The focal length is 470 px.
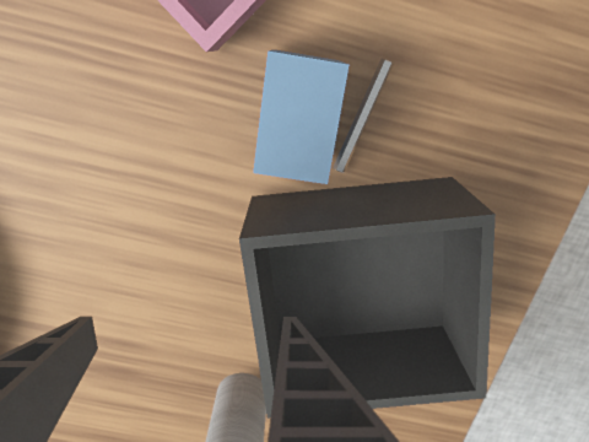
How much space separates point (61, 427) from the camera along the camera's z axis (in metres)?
0.32

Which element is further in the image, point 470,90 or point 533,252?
point 533,252

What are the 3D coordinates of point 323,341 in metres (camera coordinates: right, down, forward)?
(0.018, 0.072, 0.283)

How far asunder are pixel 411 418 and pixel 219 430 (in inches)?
5.21

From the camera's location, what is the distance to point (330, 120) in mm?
198

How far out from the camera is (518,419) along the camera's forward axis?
110.7 centimetres

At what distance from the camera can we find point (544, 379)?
3.499 feet

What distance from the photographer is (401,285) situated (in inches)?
10.84

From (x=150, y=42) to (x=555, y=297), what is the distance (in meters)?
1.01

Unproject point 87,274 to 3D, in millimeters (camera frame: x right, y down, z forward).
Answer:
(-119, 31, 277)

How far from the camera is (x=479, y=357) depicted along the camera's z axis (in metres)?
0.22

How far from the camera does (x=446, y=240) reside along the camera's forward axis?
26.0cm

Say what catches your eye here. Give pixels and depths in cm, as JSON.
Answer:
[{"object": "block", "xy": [300, 116], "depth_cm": 19.7}, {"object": "cylinder", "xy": [238, 410], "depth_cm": 27.1}, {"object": "bin", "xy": [377, 287], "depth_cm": 27.6}]

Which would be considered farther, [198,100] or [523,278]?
[523,278]

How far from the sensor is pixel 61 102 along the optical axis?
243 millimetres

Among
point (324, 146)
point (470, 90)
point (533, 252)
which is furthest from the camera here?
point (533, 252)

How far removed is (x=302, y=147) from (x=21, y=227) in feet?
0.56

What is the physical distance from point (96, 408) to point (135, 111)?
0.20 m
